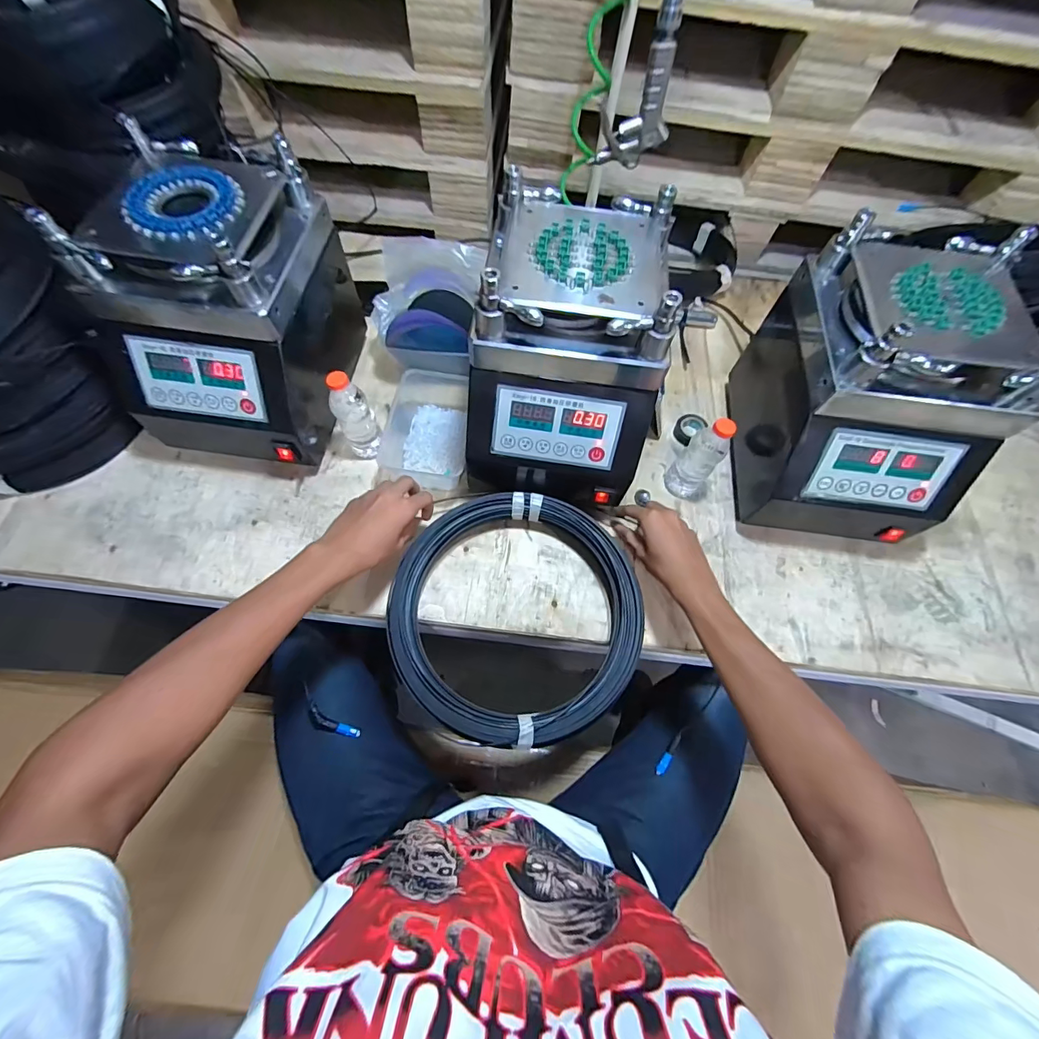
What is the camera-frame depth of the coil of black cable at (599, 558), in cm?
55.4
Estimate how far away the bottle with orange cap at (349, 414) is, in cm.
62.2
